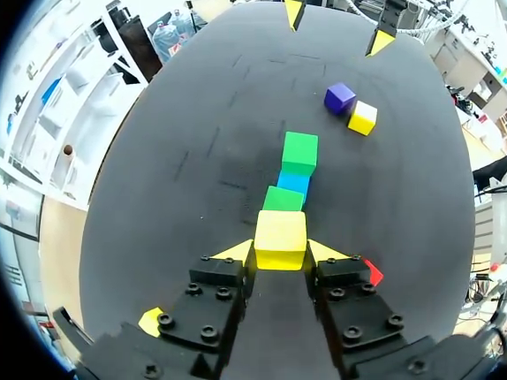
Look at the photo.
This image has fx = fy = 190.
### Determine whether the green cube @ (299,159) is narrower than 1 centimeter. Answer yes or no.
No.

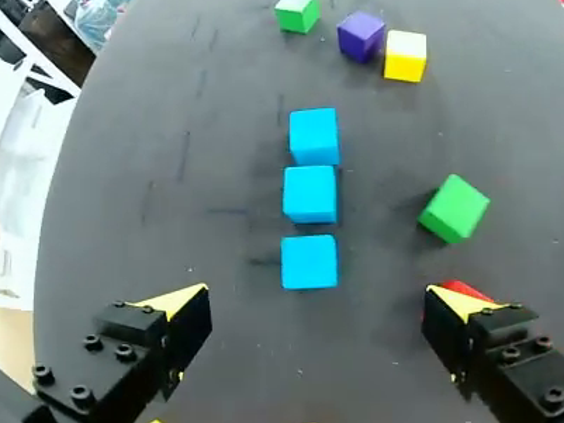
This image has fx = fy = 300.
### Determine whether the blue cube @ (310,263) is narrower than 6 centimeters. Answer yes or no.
Yes.

